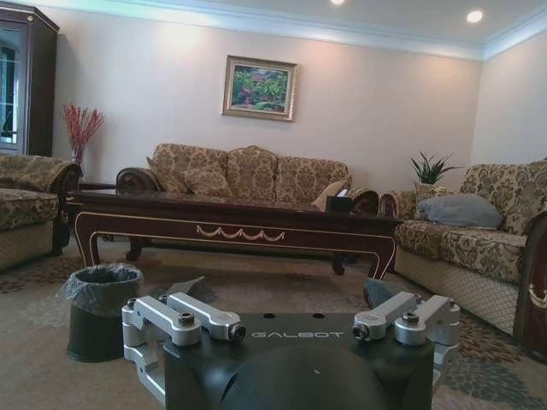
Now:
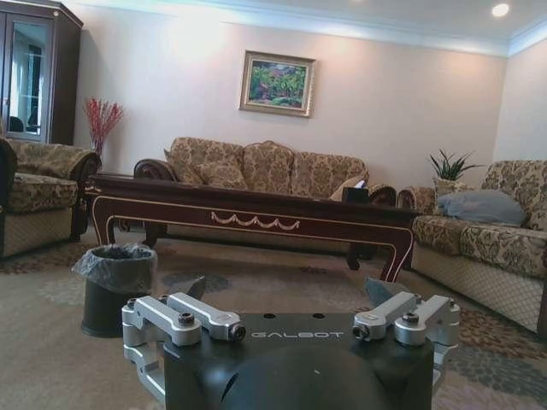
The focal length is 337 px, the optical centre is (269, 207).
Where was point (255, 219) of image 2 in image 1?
[241, 232]
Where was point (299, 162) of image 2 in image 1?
[283, 167]
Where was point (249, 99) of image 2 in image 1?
[232, 104]
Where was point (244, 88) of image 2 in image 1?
[226, 93]
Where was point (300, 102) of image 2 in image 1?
[283, 107]
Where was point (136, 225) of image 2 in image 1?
[120, 236]
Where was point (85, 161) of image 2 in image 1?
[66, 172]
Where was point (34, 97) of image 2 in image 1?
[9, 104]
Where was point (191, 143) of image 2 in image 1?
[174, 150]
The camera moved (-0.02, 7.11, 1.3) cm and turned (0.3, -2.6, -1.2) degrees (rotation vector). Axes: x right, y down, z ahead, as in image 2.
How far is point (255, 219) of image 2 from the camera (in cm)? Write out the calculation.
Same point in image 1: (241, 232)
Lens distortion: small
Without the rotation = (241, 232) rotated by (-0.3, 2.6, 1.2) degrees = (256, 233)
Parallax in y = 233 − 219 = 14 px
Pixels from centre = 233 − 207 = 26 px
Depth = (focal length × move down − pixels from centre × move ahead) / parallax = (337 × 7.11 − 26 × 1.3) / 14 = (2396.07 − 33.8) / 14 = 2362.27 / 14 = 168.7 cm
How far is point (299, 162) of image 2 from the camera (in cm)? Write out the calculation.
Same point in image 1: (283, 167)
Lens distortion: small
Without the rotation = (283, 167) rotated by (-0.3, 2.6, 1.2) degrees = (299, 169)
Parallax in y = 169 − 162 = 7 px, too small to triangulate
Depth by eye ≈ 348.9 cm
